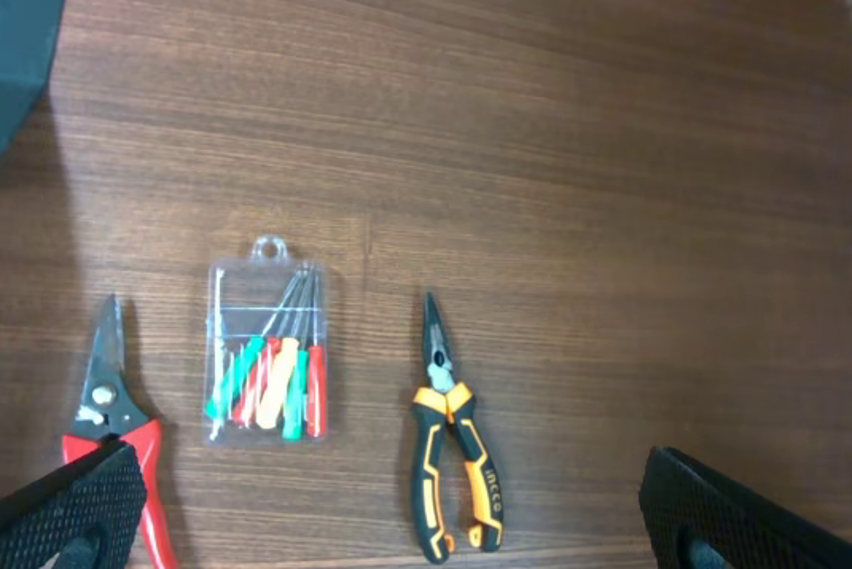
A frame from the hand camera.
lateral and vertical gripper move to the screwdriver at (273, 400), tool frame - 72 mm left and 120 mm down
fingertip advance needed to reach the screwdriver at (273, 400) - 176 mm
